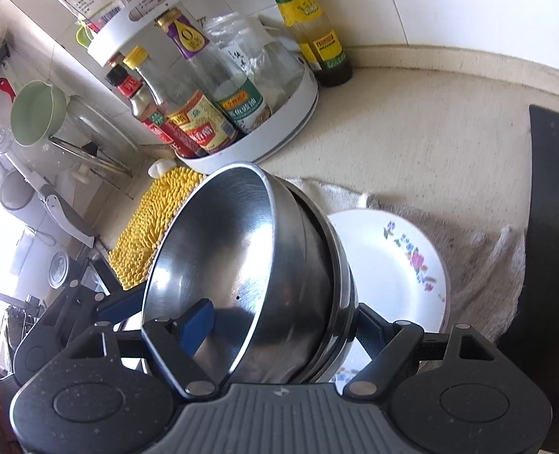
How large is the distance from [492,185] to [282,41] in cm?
48.4

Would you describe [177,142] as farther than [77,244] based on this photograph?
No

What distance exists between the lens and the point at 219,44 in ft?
1.210

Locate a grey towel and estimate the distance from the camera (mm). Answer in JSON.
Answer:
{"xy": [476, 244], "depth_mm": 213}

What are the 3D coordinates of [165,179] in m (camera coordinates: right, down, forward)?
(-0.239, -0.101, 0.542)

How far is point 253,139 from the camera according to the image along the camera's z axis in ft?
1.302

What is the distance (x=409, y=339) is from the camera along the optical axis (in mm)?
77

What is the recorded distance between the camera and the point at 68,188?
1.914ft

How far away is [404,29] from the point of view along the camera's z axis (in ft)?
1.091

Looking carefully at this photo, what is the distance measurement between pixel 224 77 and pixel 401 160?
0.859ft

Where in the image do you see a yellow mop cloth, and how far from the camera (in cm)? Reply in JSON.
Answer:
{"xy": [153, 222], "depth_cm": 50.1}

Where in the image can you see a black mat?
(550, 169)

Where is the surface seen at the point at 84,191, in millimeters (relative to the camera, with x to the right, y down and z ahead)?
(-560, -108, 647)

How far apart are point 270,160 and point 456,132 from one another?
280 millimetres

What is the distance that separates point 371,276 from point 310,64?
1.244ft

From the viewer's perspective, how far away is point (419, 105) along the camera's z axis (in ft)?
1.116

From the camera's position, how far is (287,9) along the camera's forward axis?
0.330 metres

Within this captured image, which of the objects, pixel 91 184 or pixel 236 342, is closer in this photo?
pixel 236 342

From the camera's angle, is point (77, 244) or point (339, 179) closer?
point (339, 179)

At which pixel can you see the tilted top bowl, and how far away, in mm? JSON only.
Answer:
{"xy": [211, 266], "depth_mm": 148}

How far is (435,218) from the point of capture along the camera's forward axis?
25.7 centimetres

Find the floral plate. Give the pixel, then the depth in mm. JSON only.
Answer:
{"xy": [390, 266], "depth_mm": 242}
